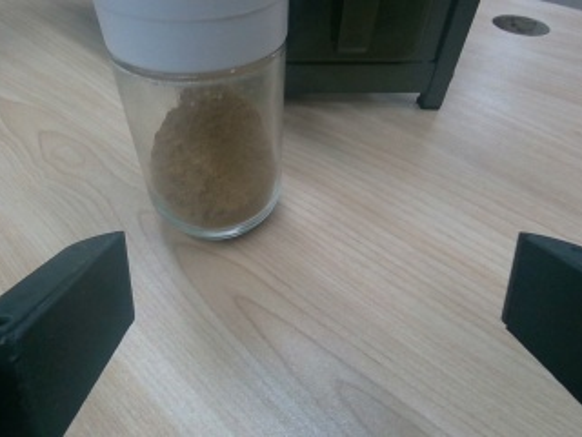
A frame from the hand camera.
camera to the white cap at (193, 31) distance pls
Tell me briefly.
The estimated depth of the white cap at (193, 31) from the camera is 11.2 cm.
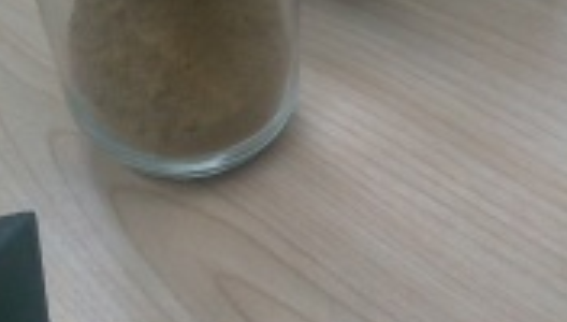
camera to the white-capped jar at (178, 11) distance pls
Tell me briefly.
The estimated depth of the white-capped jar at (178, 11) from the camera is 14.9 cm.
